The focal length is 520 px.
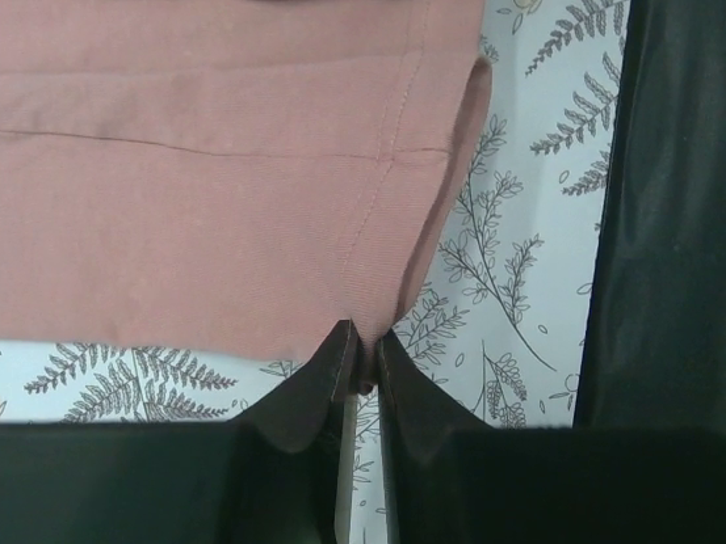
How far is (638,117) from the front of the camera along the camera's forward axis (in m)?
0.187

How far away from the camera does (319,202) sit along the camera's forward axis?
0.195 m

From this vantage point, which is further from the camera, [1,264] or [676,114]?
[1,264]

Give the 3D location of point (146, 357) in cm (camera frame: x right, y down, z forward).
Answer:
(-8.9, 3.5, 21.2)

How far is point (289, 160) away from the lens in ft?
0.647

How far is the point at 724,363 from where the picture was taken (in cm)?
18.9

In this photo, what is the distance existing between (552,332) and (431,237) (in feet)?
0.220

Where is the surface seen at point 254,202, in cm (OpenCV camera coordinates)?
(-4.2, -2.7, 19.9)

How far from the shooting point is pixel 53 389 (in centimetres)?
21.7

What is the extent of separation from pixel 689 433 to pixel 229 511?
1.29 inches

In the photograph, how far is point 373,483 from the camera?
8.10 inches

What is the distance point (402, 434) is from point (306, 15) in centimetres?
17.2

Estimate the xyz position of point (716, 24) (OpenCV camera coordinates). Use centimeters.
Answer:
(12.8, -9.0, 18.3)

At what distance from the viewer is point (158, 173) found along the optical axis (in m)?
0.204

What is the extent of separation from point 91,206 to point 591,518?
22.0 cm

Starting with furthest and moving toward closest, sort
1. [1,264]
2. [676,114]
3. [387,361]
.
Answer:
1. [1,264]
2. [676,114]
3. [387,361]

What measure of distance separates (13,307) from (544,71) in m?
0.232

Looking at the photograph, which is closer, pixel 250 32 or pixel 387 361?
pixel 387 361

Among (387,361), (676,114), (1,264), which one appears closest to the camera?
(387,361)

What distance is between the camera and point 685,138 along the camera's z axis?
0.186 meters

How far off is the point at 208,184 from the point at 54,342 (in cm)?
9.4

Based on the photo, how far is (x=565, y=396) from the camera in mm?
196
